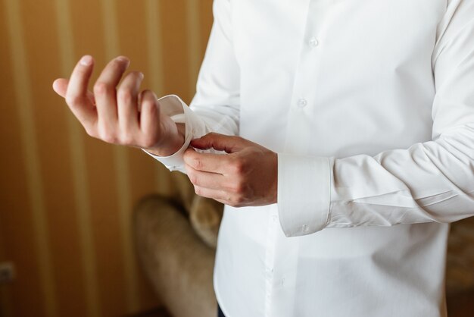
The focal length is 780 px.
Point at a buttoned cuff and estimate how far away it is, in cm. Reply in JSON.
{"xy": [303, 193], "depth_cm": 105.0}
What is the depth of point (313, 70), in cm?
117.2
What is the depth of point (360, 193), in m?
1.043
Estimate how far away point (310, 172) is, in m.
1.054
